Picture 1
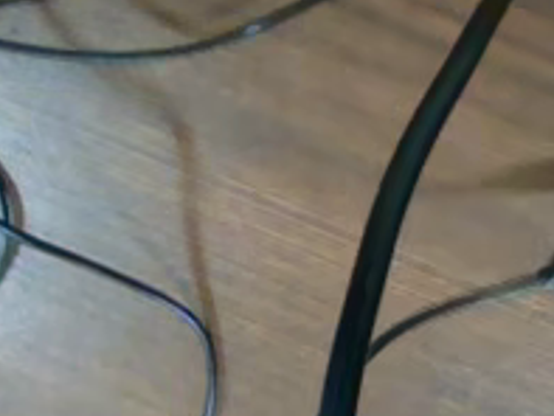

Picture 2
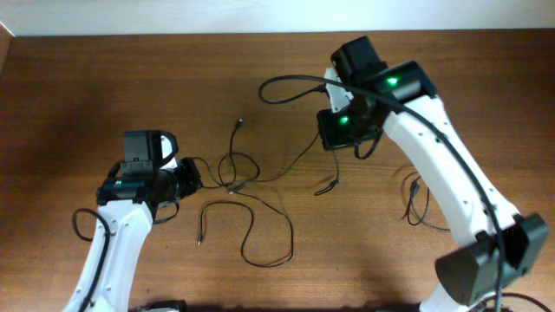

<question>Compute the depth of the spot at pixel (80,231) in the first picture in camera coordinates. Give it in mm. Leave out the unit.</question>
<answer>337</answer>
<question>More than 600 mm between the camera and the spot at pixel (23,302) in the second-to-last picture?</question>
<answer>no</answer>
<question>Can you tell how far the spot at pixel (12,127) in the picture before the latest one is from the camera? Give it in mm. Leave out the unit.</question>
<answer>333</answer>
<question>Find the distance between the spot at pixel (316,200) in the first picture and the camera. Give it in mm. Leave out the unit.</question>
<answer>302</answer>
